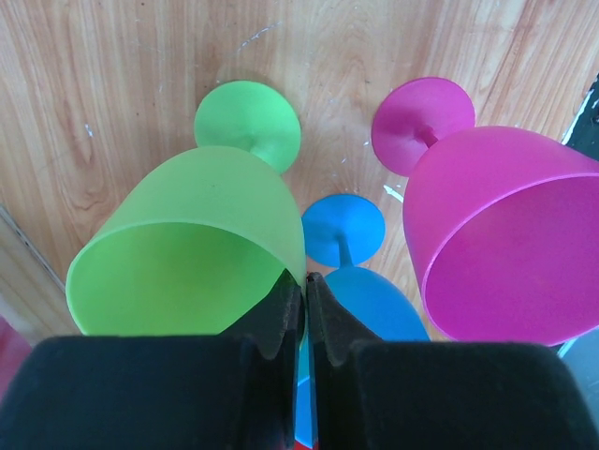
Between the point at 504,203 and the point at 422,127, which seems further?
the point at 422,127

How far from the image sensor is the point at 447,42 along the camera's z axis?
0.778 feet

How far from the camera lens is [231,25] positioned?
0.760ft

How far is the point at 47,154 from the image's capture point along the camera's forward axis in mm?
278

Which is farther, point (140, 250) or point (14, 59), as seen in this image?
point (14, 59)

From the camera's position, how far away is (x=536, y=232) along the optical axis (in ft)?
0.58

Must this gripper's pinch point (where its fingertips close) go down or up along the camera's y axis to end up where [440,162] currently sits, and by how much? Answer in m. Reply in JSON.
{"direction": "up", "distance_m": 0.046}

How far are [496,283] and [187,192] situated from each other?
148mm

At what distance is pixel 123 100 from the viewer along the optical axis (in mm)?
257

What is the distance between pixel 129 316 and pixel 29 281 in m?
0.24

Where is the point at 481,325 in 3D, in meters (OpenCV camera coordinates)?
(0.077, 0.043, 0.159)

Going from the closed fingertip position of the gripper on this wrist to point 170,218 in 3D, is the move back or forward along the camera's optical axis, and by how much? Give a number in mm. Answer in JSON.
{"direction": "back", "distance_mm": 46}

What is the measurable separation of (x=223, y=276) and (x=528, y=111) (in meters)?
0.24

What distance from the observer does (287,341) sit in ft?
0.25

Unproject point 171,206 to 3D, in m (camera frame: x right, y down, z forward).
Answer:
(-0.040, -0.006, 0.108)

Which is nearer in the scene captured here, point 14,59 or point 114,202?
point 14,59

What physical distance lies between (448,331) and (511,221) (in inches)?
3.18

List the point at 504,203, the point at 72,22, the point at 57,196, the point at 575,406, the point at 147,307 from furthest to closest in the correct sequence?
the point at 57,196, the point at 72,22, the point at 504,203, the point at 147,307, the point at 575,406

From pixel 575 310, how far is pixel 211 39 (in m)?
0.25

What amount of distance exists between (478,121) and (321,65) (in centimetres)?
12.2

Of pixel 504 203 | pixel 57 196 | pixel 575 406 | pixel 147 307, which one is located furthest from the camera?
pixel 57 196

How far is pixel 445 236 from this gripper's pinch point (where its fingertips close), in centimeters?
5.7

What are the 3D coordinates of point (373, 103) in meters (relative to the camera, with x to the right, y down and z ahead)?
(0.049, -0.088, 0.259)

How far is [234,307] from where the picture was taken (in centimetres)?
16.8

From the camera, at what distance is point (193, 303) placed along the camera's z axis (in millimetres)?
164

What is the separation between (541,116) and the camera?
0.864 feet

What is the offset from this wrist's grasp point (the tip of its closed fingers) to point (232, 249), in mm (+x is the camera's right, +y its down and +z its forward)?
(-36, -8, 36)
